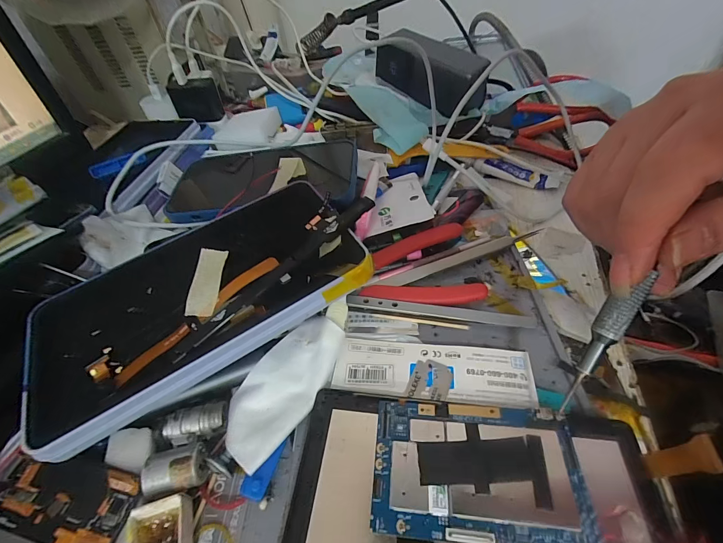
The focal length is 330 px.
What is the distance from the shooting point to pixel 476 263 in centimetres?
26.0

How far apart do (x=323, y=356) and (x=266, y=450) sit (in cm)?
5.7

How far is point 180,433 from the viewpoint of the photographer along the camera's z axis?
0.18 metres

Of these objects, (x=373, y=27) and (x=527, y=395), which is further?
(x=373, y=27)

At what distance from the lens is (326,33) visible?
1.883ft

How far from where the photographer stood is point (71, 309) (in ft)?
0.65

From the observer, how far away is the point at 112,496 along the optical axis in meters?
0.16

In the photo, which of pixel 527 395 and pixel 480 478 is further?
pixel 527 395

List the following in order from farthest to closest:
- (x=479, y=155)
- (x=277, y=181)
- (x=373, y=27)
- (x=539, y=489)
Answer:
(x=373, y=27)
(x=479, y=155)
(x=277, y=181)
(x=539, y=489)

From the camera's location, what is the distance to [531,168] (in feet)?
1.11

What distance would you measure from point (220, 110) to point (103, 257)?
0.816 ft

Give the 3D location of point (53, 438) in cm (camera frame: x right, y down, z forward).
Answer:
(-14.0, 7.6, 15.0)

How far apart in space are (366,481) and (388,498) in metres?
0.01

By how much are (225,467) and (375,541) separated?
0.265 ft

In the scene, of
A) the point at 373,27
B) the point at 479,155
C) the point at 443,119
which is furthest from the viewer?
the point at 373,27

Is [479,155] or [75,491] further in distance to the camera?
[479,155]

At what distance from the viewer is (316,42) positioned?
0.60 meters

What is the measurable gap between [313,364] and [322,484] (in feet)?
0.20

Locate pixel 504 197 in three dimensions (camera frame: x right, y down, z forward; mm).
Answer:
(139, -72, 321)

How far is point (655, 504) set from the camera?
5.54 inches

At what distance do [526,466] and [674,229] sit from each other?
117 millimetres

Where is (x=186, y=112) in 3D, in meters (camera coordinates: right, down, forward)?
(-0.212, -0.192, 0.401)

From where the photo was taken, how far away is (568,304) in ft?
0.76
